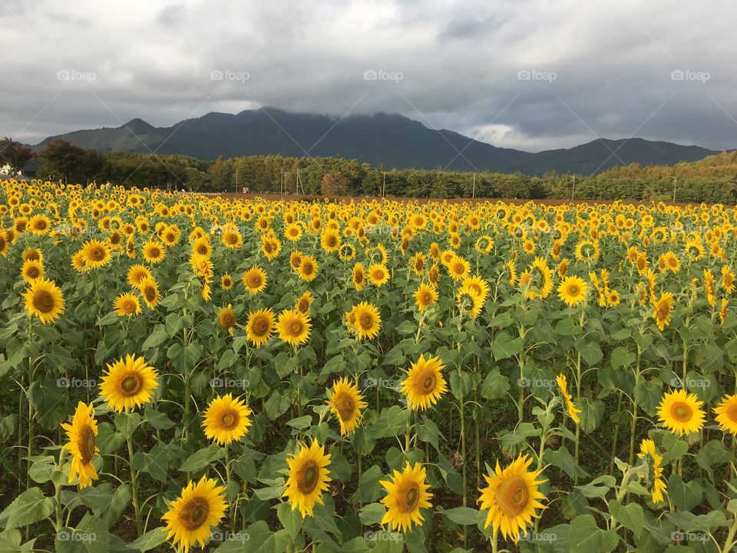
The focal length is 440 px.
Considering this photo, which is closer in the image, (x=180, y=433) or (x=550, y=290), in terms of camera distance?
(x=180, y=433)

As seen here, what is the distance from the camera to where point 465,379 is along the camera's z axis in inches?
161

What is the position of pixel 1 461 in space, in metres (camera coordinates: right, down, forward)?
(-3.56, 1.80, 4.27)

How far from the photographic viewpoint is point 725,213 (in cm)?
1914

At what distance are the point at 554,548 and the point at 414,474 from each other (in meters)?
0.83

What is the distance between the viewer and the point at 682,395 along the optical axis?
11.1 ft

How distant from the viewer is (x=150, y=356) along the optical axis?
4812 millimetres

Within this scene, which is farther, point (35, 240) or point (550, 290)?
point (35, 240)

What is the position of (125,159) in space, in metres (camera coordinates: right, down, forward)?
(-26.49, -12.77, 48.06)

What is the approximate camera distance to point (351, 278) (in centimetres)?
627

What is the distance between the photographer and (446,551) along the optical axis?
3812 millimetres

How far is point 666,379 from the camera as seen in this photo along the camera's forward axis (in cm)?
445

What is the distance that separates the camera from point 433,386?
2945 mm

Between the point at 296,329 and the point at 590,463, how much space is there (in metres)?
3.74

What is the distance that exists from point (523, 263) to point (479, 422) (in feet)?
14.2

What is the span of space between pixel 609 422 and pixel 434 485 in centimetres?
404

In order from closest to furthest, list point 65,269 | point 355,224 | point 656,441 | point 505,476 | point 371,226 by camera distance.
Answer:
point 505,476, point 656,441, point 65,269, point 355,224, point 371,226

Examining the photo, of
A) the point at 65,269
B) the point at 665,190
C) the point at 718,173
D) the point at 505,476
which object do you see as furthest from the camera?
the point at 718,173

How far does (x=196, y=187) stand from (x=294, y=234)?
2491 inches

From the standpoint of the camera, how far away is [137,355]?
4859 mm

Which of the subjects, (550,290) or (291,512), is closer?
(291,512)

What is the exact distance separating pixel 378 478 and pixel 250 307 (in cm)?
312

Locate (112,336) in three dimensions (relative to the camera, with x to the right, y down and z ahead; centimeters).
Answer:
(-287, 68, 494)
